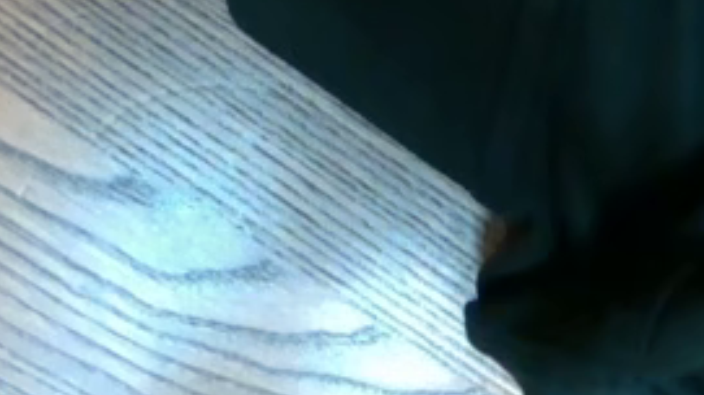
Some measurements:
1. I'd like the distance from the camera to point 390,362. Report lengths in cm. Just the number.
21.4
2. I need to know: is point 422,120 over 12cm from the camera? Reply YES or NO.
YES
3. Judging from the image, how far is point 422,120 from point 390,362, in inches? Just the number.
2.8
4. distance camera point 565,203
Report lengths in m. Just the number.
0.171
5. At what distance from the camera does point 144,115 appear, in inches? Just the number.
7.7
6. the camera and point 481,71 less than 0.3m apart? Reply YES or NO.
YES
